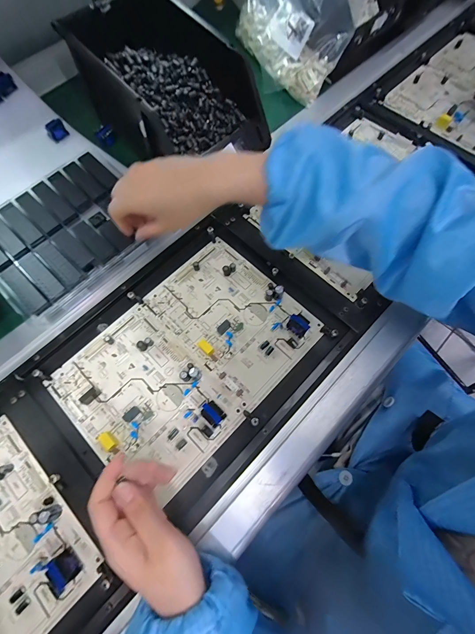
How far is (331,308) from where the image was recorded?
1.271 feet

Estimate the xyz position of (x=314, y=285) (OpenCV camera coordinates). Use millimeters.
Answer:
(102, -42, 405)

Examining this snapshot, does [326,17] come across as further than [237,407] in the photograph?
Yes

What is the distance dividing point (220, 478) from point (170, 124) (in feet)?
1.476

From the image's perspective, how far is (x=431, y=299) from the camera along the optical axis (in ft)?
0.927

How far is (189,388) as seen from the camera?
359mm

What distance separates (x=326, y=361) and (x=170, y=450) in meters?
0.205

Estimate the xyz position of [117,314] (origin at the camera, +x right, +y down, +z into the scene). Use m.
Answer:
(-0.155, -0.003, 0.393)

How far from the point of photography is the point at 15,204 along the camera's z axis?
397 millimetres

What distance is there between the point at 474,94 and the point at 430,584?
70.3 cm

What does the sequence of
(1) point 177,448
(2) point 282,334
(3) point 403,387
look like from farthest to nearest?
(3) point 403,387
(2) point 282,334
(1) point 177,448

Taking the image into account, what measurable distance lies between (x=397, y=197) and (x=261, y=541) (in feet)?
1.569

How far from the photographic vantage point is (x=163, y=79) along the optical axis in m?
0.419

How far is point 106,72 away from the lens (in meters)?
0.360

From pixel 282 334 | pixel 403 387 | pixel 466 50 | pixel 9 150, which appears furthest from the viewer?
pixel 466 50

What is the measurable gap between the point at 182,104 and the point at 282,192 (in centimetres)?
27.9

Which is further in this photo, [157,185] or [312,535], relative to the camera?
[312,535]

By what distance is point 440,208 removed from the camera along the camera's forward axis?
0.861ft

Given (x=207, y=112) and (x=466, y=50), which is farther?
(x=466, y=50)

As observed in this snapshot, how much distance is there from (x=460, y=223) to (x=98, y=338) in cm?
39.6

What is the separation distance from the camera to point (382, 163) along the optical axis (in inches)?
11.03

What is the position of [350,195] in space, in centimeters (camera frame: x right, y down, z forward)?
(9.8, -10.5, 26.4)

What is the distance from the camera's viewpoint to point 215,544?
29.2 cm
